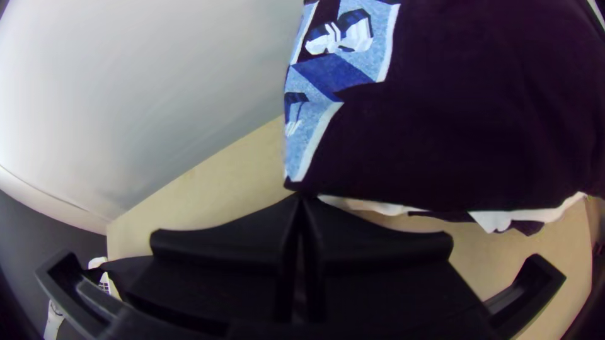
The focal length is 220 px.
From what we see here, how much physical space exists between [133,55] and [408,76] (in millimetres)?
420

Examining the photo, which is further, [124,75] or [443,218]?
[124,75]

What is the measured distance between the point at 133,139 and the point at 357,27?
56.7cm

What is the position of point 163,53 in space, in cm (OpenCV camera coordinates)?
(-24.9, -16.3, 30.3)

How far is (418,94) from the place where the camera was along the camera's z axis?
0.092 meters

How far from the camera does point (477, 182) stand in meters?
0.078

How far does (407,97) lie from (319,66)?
59 millimetres

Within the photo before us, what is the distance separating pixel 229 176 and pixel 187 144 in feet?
0.832

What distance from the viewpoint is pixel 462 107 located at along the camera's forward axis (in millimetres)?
81

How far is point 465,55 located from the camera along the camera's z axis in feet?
0.260

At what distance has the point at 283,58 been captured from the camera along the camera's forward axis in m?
0.403

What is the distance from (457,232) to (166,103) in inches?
21.44

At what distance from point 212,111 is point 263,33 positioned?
216 millimetres

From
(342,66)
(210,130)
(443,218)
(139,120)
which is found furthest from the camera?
(210,130)

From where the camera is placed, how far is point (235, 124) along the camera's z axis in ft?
1.691

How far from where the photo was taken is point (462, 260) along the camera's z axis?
6.63 inches

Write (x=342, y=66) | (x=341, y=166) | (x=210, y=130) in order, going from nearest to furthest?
(x=341, y=166) → (x=342, y=66) → (x=210, y=130)

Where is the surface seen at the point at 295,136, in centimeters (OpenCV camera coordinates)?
(-0.4, -0.4, 11.5)

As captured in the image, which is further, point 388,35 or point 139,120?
point 139,120

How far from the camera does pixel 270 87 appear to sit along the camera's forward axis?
45.7 cm

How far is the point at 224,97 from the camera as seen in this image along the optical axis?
437 millimetres

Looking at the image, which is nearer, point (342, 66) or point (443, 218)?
point (342, 66)

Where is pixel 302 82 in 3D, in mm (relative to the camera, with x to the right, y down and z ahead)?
(-1, -39, 135)
